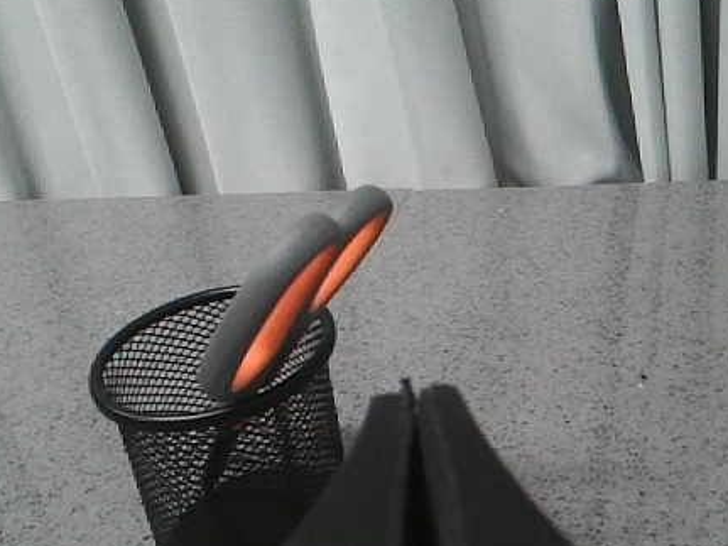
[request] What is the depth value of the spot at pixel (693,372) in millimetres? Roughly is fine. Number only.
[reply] 404
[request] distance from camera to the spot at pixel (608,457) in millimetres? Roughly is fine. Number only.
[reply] 361
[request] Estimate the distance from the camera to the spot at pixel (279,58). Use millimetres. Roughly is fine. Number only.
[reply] 675
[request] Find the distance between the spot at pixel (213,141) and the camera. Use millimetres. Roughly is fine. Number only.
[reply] 712
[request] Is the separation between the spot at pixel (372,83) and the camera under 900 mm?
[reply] yes
